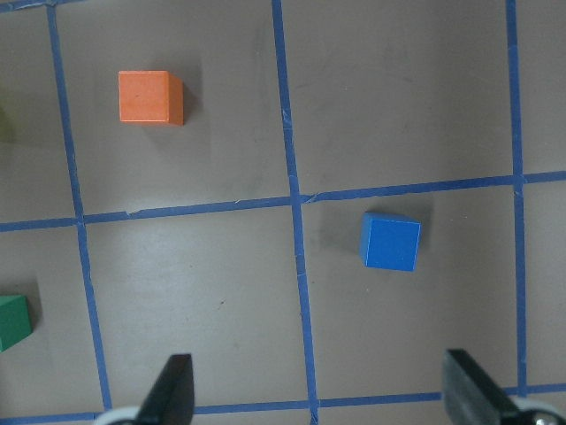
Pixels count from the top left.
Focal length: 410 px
> Sighting down the gripper, is the blue block within 2 inches of that line?
a: No
b: Yes
a
> In this picture, the green cube is left of the gripper or right?
a: left
b: right
a
> Give the along-axis distance from the fingertip plane to the blue block.
a: 9.3 inches
b: 14.3 inches
a
